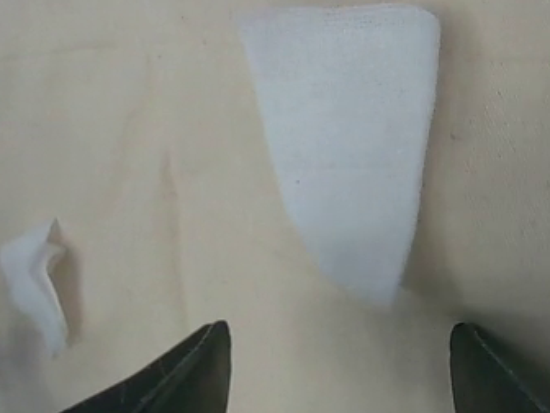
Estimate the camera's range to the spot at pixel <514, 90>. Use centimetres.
12.9
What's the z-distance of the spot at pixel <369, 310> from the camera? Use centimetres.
16.3
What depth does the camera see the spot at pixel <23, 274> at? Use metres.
0.297
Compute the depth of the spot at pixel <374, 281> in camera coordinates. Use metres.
0.148
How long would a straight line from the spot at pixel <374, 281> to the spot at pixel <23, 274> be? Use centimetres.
20.1
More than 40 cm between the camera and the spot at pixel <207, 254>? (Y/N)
N
